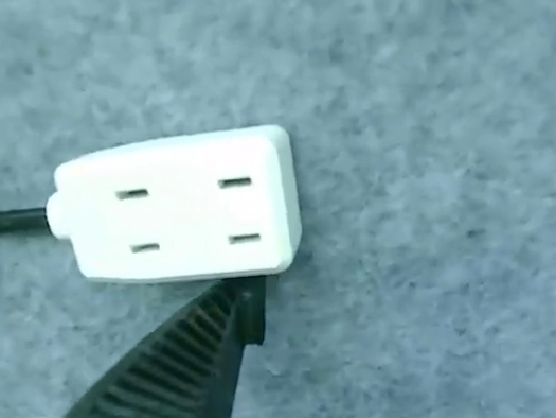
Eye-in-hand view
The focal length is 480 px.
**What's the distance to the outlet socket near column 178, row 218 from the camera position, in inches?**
3.9 inches

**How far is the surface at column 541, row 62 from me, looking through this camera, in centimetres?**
10.1 centimetres

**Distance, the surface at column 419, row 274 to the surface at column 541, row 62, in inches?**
2.2 inches

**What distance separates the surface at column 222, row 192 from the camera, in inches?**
3.8 inches

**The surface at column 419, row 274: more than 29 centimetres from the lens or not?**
no

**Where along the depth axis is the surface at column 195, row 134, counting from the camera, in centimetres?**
11.3 centimetres

